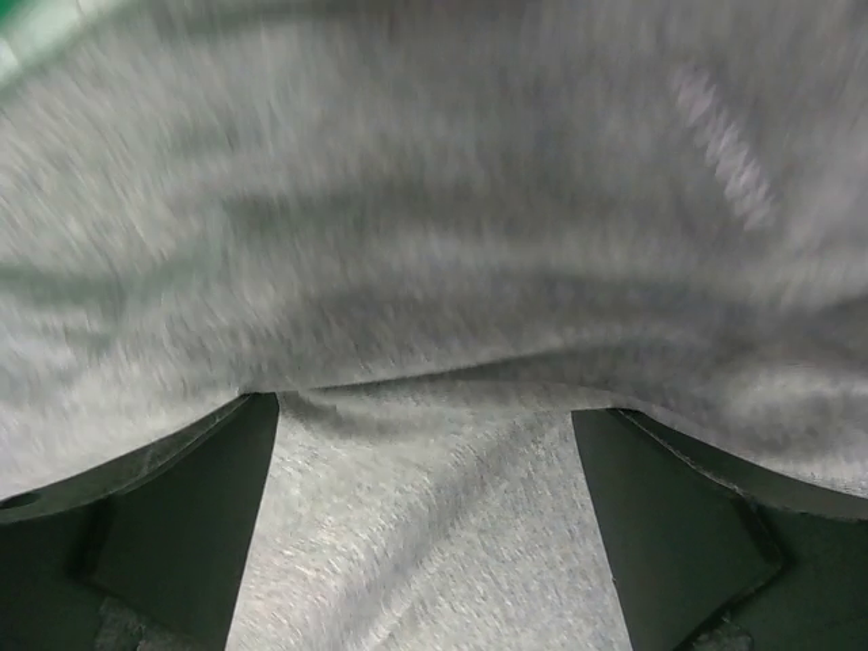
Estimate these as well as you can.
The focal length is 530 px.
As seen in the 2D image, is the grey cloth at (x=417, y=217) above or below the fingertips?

Above.

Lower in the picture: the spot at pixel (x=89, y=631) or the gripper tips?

The spot at pixel (x=89, y=631).

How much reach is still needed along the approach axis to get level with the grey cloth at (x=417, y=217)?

Approx. 1.0 inches.

